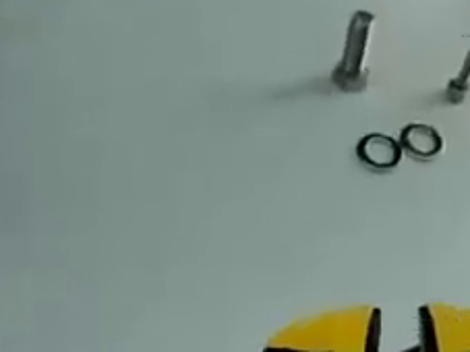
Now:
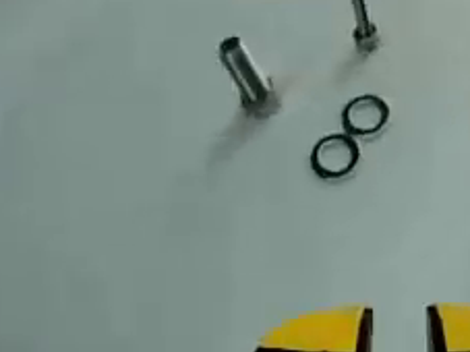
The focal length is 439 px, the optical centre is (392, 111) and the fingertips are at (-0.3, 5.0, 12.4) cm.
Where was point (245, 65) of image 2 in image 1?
[362, 40]
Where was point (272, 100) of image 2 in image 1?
[361, 81]
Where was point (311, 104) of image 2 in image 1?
[385, 107]
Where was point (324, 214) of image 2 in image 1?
[344, 191]
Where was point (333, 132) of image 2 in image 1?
[389, 135]
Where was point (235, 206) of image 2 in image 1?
[277, 133]
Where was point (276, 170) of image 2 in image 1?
[326, 134]
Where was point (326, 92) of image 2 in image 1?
[401, 106]
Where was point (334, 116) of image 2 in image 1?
[397, 126]
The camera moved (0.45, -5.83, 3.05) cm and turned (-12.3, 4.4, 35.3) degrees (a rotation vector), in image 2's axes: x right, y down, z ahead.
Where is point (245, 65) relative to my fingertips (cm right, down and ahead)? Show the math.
Match in image 1: (362, 40)
Lens distortion: small
With the camera's turn undone = (362, 40) rotated by (12.3, -4.4, -35.3) degrees = (260, -13)
Disparity in y = -13 - 65 = -78 px
Pixels from centre = -13 - 111 = -124 px
Depth = (focal length · move down - pixels from centre · move ahead) / disparity = (439 · (-5.83) - (-124) · 3.05) / (-78) = (-2559.37 - (-378.2)) / (-78) = -2181.17 / (-78) = 28.0 cm
Right of the camera ≈ -9.8 cm
Down from the camera ≈ -3.0 cm
From the fingertips = (right, down, depth) - fingertips = (-9.8, -3.0, 28.0) - (-0.3, 5.0, 12.4) = (-9.5, -8.0, 15.6) cm
Between the fingers? no
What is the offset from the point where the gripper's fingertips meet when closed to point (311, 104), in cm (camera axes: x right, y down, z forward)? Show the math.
Match in image 1: (385, 107)
Lens distortion: small
With the camera's turn undone = (385, 107) rotated by (12.3, -4.4, -35.3) degrees = (323, 32)
Disparity in y = 32 - 104 = -72 px
Pixels from centre = 32 - 111 = -79 px
Depth = (focal length · move down - pixels from centre · move ahead) / disparity = (439 · (-5.83) - (-79) · 3.05) / (-72) = (-2559.37 - (-240.95)) / (-72) = -2318.42 / (-72) = 32.2 cm
Right of the camera = (x - centre x) · depth / focal length = (311 - 392) · 32.2 / 439 = -5.9 cm
Down from the camera = (y - centre y) · depth / focal length = (104 - 111) · 32.2 / 439 = -0.5 cm
From the fingertips = (right, down, depth) - fingertips = (-5.9, -0.5, 32.2) - (-0.3, 5.0, 12.4) = (-5.6, -5.5, 19.8) cm
Between the fingers? no
